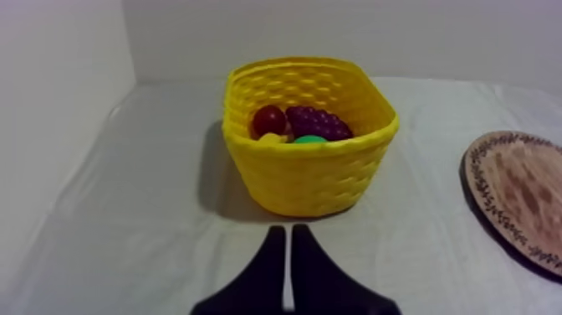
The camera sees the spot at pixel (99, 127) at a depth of 550 mm.
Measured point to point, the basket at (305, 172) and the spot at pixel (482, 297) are 232 mm apart.
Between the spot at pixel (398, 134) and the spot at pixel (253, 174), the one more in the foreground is the spot at pixel (253, 174).
